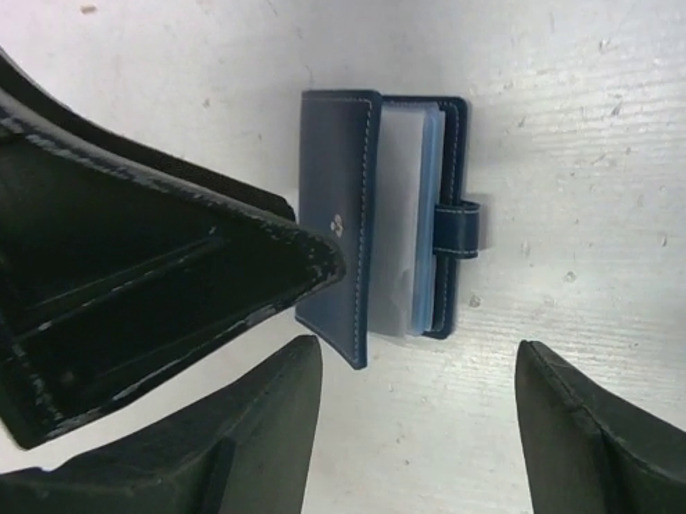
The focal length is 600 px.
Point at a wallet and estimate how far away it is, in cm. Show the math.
Pixel: (381, 155)
Edges: (386, 335), (392, 97)
Apparent size = √((392 - 386)² + (335 - 97)²) = 238 px
True size ≈ 10.0 cm
Depth = focal length × true size / apparent size = 600 × 10.0 / 238 = 25.2 cm
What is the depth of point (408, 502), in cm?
29.6
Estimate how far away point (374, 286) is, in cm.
25.7
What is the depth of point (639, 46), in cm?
21.9
